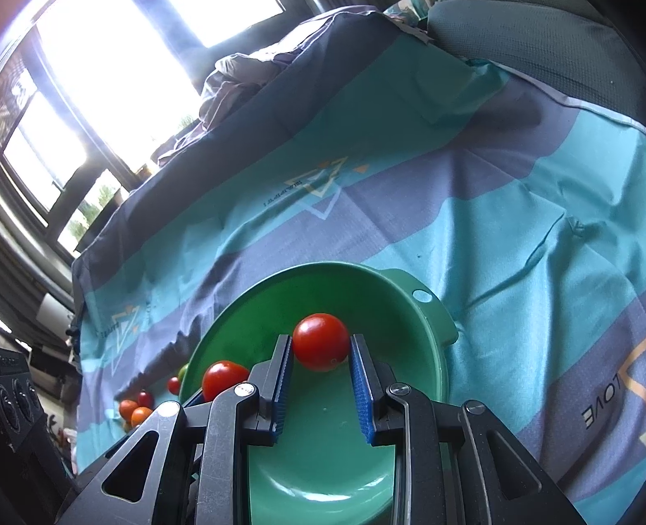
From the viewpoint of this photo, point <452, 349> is 17.9 centimetres away.
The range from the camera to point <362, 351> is 10.2 centimetres.
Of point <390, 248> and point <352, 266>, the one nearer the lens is point <352, 266>.
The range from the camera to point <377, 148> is 45.5 centimetres.
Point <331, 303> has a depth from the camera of 21.8 centimetres.
